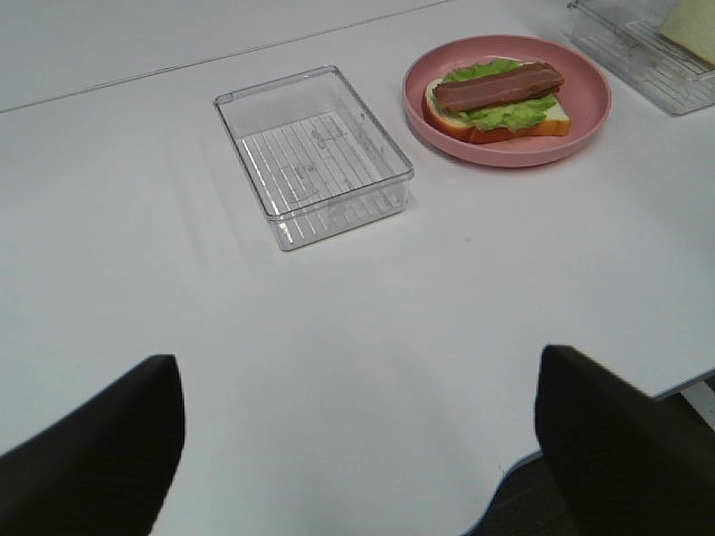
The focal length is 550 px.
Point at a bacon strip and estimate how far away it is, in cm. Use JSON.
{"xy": [532, 80], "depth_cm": 56.6}
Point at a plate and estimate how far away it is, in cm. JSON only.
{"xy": [584, 95], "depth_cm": 58.1}
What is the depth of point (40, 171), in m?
0.560
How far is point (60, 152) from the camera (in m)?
0.580
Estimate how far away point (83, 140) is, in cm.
59.1
